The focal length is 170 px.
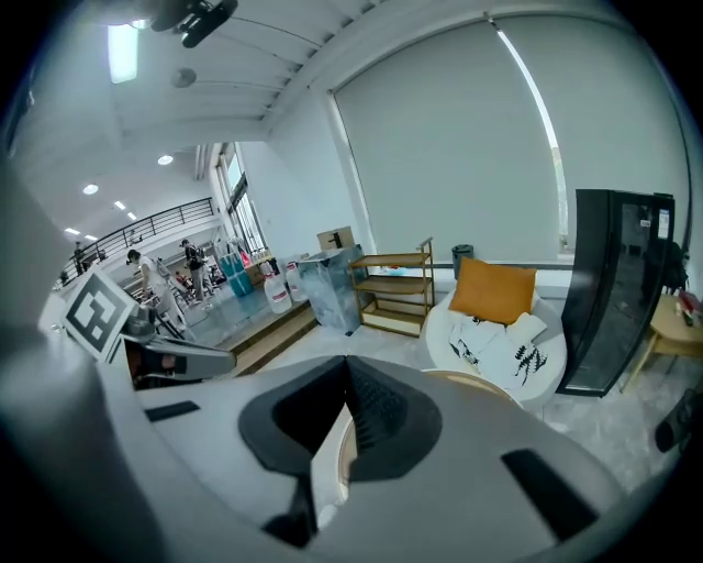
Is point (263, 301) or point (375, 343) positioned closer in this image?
point (375, 343)

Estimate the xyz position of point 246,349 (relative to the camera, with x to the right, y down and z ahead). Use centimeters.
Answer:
(-115.2, 79.7, 153.8)

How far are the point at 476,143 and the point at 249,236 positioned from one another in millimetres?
5191

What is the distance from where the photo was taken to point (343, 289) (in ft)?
4.890

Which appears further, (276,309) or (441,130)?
(276,309)

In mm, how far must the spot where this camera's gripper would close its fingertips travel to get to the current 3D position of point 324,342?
1611

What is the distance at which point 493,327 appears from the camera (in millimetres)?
852

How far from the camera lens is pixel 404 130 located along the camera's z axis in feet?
3.700

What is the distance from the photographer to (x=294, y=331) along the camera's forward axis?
5.627 ft

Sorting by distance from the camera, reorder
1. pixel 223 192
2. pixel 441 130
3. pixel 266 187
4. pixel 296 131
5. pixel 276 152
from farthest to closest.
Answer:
1. pixel 223 192
2. pixel 266 187
3. pixel 276 152
4. pixel 296 131
5. pixel 441 130

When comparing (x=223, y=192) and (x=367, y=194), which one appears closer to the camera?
(x=367, y=194)

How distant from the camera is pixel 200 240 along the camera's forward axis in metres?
4.940

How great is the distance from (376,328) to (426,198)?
1272 mm

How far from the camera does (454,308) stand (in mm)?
1044

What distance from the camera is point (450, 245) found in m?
1.340

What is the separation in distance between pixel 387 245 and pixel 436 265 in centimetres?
55.0

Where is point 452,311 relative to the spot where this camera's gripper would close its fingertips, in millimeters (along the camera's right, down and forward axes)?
(696, 200, 943)

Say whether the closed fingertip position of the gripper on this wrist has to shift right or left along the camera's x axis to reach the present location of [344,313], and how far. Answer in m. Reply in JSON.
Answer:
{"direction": "left", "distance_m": 0.074}

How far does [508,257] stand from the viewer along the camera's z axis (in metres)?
1.062

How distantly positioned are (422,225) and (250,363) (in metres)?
2.053

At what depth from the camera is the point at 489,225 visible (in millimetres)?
1071

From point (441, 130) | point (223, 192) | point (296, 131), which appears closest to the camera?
point (441, 130)

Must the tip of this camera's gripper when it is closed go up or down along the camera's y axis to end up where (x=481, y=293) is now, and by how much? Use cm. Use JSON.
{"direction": "down", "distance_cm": 6.3}

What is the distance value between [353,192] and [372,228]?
16.75 inches

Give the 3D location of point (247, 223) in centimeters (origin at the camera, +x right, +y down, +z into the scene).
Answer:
(-295.5, -144.9, 411.4)

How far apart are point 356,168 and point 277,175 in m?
1.291

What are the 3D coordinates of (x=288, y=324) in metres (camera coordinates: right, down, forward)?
(-0.767, 0.586, 1.856)
